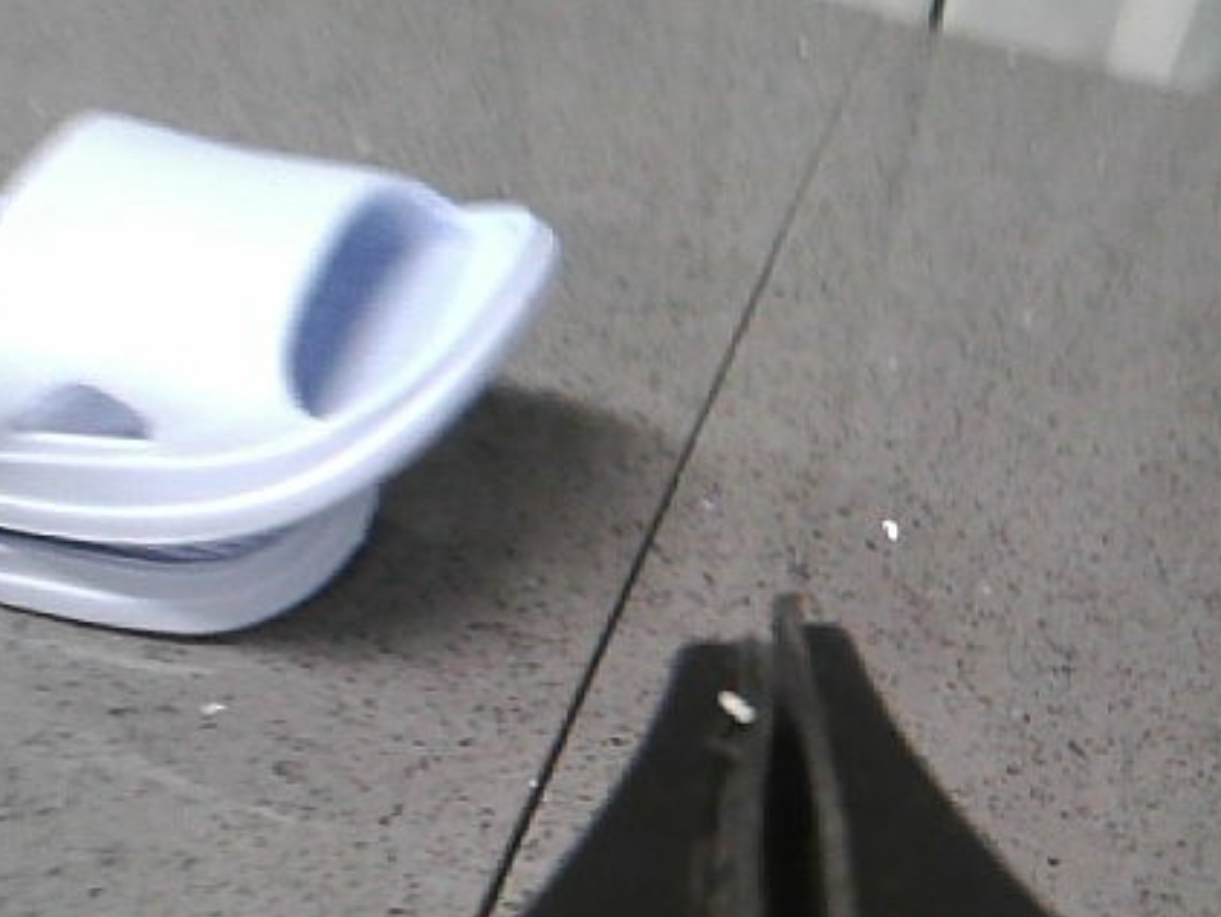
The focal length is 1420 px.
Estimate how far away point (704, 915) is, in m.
0.075
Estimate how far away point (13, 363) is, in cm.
30.8
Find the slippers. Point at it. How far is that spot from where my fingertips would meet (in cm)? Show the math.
Where the fingertips would meet: at (777, 748), depth ≈ 11.7 cm
Slippers: at (175, 377), depth ≈ 30.6 cm
Forward = object depth - fingertip depth = 30.6 - 11.7 = 18.9 cm
Right of the fingertips ≈ -12.4 cm
Down from the fingertips ≈ -2.8 cm
Total distance = √(forward² + right² + down²) = √(18.9² + (-12.4)² + (-2.8)²) = 22.8 cm
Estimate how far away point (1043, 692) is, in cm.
37.5
